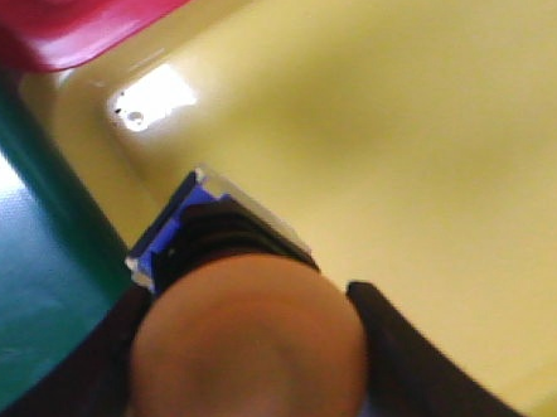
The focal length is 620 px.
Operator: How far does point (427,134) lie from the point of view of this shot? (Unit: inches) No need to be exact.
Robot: 10
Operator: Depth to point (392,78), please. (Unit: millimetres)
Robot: 251
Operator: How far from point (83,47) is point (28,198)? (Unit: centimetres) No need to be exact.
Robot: 6
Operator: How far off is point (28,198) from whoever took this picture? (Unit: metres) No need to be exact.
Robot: 0.18
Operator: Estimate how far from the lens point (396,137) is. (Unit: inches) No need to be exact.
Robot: 10
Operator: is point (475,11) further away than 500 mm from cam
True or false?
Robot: false
